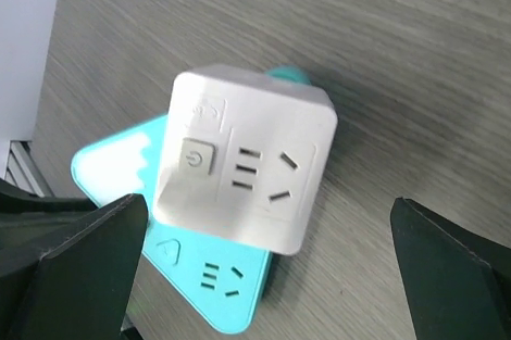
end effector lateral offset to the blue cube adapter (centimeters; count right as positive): -2.8
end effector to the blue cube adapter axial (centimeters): 1.9
